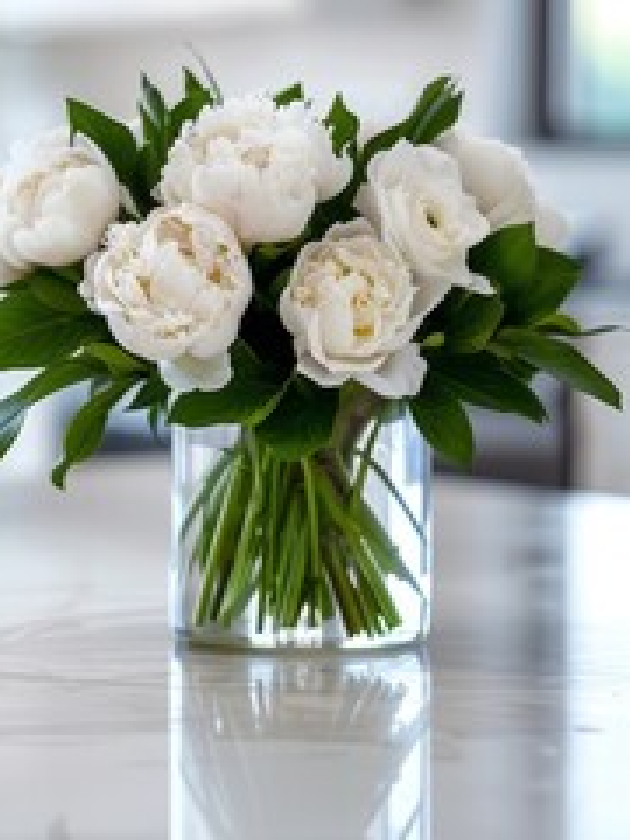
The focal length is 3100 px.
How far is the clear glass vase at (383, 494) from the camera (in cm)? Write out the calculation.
Edges: (171, 533), (433, 533)
Real size ~ 15.0 cm
Apparent size = 433 - 171 = 262 px
Distance from the camera = focal length * real size / apparent size = 3100 * 15.0 / 262 = 177.5 cm
